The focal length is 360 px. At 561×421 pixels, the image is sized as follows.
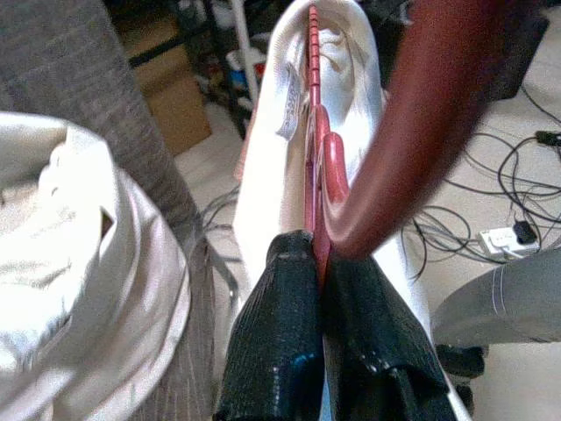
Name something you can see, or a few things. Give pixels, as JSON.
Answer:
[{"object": "red hanger", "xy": [317, 132]}]

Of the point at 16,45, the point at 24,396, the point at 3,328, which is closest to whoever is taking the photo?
the point at 3,328

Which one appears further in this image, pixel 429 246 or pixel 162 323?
pixel 429 246

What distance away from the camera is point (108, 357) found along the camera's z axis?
1.400 ft

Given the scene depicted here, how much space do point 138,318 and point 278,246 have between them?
44.8 cm

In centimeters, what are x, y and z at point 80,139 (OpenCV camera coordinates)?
(-23.0, -8.2, 40.1)

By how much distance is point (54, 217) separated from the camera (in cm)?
37.1

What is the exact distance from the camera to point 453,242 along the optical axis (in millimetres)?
1074

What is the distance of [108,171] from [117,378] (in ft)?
0.879

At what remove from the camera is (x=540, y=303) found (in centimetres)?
37.2

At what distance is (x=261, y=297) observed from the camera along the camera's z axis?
6.7 cm

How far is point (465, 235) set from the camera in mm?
1092

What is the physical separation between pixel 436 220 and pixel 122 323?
0.990 meters

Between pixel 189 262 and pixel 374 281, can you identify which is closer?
pixel 374 281

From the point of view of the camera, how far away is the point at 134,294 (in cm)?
45.3

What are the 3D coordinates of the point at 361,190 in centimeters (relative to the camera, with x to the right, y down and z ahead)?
(1.5, -0.4, 6.7)

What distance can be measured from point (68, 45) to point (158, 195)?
0.879 ft

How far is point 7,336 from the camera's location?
0.824 feet
